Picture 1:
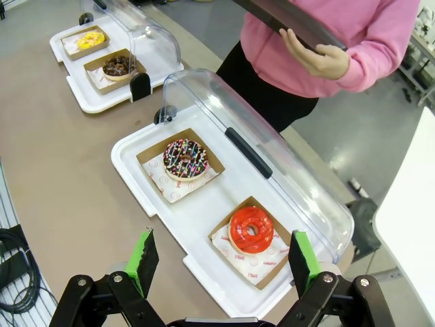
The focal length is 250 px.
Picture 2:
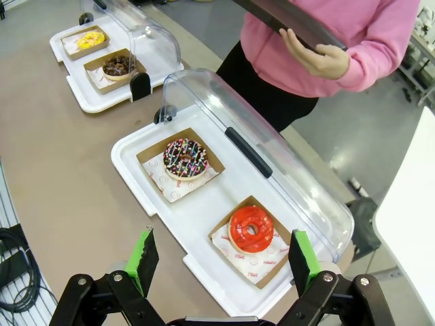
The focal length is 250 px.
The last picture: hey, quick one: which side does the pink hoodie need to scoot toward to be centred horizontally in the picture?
left
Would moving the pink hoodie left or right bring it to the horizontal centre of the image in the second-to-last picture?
left
